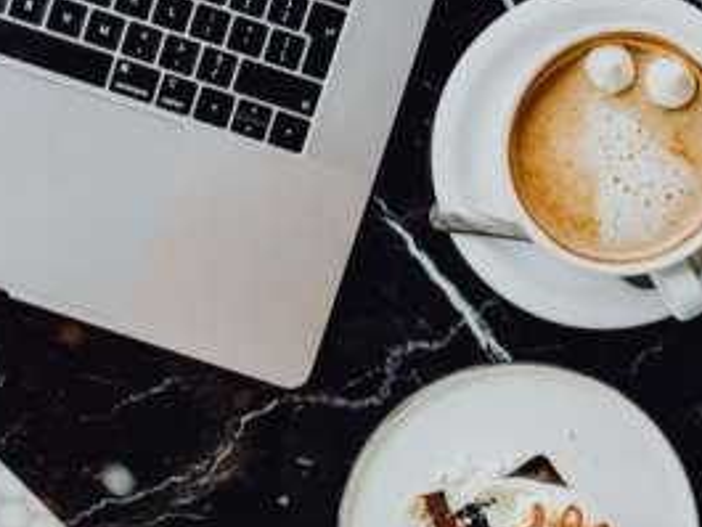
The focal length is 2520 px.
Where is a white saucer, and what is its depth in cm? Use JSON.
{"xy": [499, 440], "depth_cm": 120.9}
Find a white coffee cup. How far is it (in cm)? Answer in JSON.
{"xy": [684, 252], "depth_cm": 114.6}
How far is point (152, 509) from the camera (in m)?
1.225
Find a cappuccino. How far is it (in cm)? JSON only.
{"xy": [621, 149], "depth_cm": 117.7}
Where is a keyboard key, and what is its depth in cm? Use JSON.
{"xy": [17, 41], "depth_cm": 118.8}
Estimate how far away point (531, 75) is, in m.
1.166
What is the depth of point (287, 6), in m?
1.183
